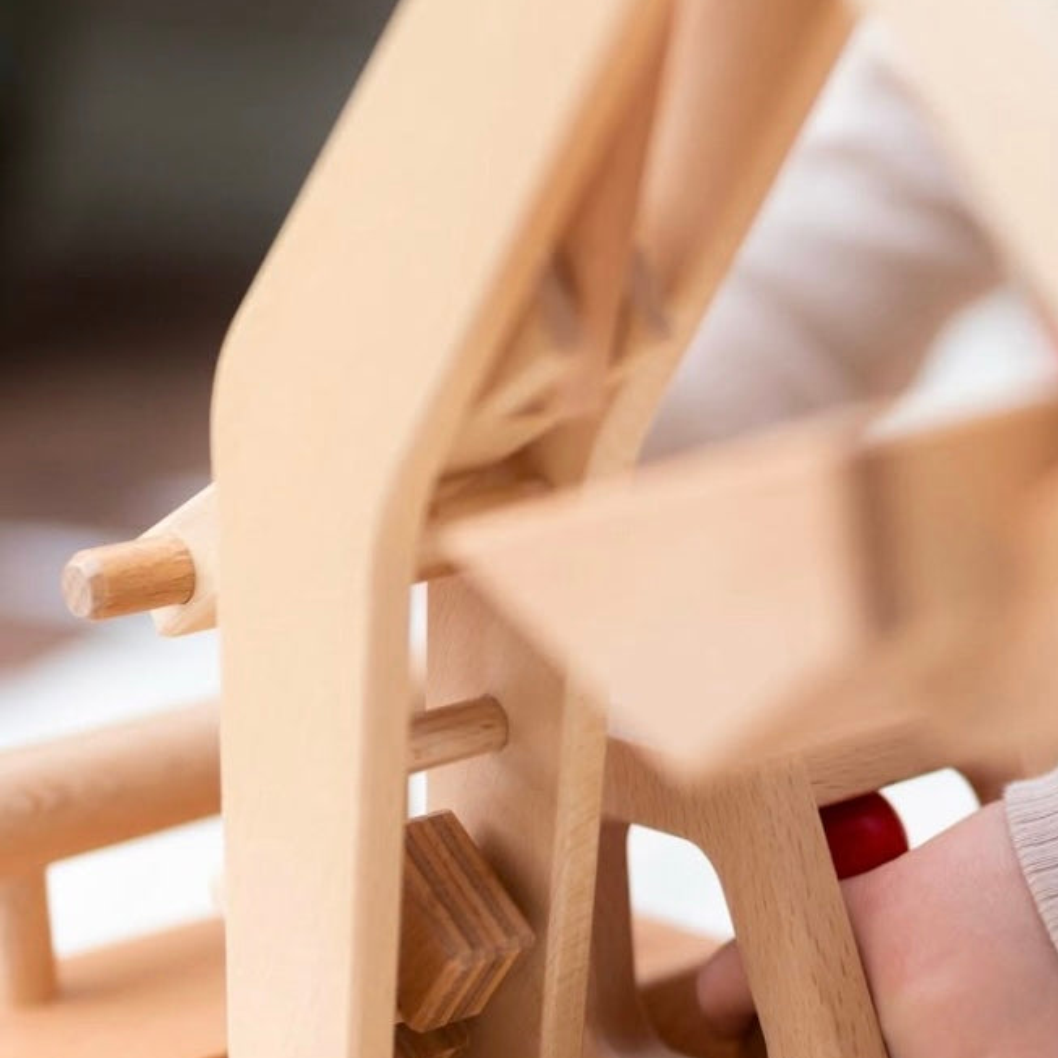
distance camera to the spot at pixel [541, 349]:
0.610 m.
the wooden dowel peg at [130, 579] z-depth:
0.662 m.
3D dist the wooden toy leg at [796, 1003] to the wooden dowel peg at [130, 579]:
0.125 m.
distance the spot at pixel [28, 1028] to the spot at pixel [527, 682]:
0.136 m.
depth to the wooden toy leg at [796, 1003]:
0.668 m.
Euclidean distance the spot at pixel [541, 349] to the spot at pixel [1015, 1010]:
0.134 m.
